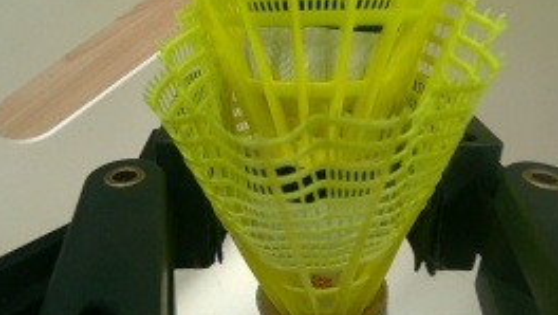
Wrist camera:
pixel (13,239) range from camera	17.6 centimeters
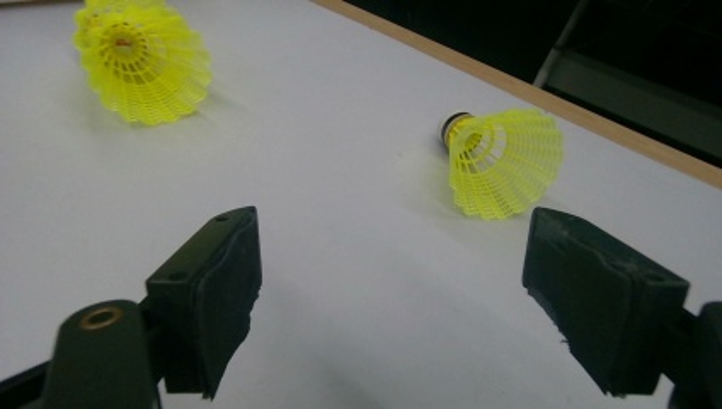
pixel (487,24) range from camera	146.5 centimeters
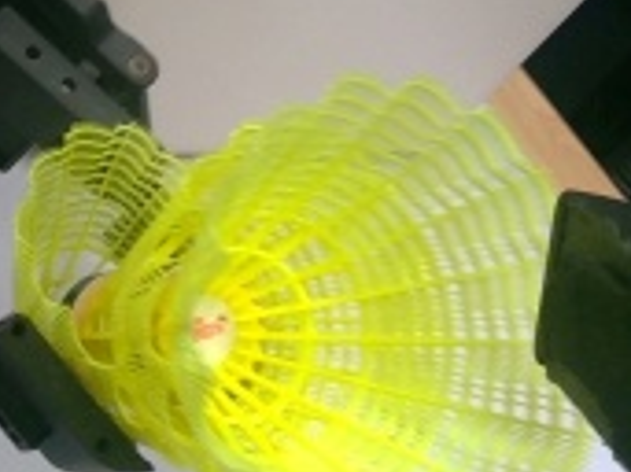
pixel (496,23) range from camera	34.0 centimeters
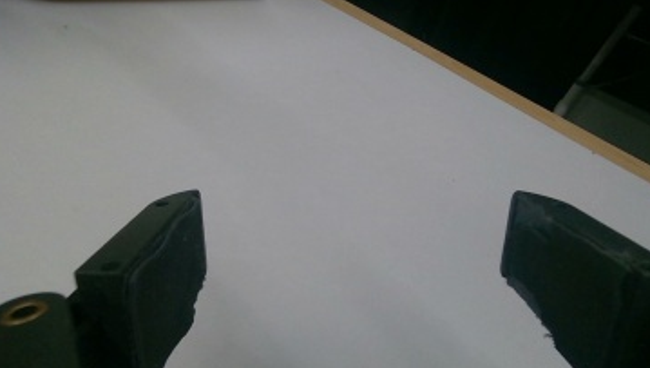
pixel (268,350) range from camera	14.5 centimeters
